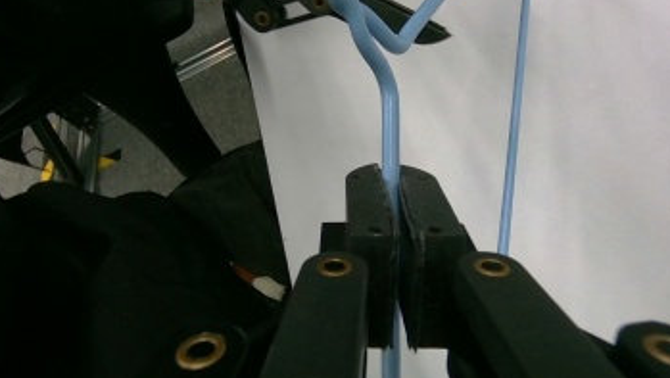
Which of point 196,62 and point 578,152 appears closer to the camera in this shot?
point 578,152

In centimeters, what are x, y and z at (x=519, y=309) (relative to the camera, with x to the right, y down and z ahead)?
(2.6, 1.7, 5.7)

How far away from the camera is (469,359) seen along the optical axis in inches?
2.50

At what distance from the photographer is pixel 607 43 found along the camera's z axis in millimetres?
238

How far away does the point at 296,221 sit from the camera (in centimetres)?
26.1

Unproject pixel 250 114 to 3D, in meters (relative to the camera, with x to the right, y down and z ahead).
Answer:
(-0.258, -0.231, 1.283)

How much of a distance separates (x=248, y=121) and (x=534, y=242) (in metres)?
1.145

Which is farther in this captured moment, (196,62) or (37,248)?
(196,62)

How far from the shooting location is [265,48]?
0.342m

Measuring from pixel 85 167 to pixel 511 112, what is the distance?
5.197 feet

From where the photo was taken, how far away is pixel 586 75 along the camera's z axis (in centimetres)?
23.4

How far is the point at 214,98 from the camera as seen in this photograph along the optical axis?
1365 millimetres

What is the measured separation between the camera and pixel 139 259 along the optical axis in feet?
1.007

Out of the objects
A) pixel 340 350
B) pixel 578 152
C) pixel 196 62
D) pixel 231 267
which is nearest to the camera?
pixel 340 350

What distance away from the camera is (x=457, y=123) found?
25.1cm

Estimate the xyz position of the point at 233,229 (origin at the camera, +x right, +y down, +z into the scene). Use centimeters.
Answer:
(-9.1, 3.6, 38.2)

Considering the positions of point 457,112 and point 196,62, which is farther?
point 196,62

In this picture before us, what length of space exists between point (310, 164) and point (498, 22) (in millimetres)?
159

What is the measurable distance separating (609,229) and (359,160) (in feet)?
0.460

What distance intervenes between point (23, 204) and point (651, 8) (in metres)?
0.456

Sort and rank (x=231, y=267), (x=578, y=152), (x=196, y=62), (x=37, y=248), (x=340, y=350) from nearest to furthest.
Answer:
(x=340, y=350)
(x=578, y=152)
(x=37, y=248)
(x=231, y=267)
(x=196, y=62)

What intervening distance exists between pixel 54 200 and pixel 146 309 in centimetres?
13.0

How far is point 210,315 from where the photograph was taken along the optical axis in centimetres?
29.8
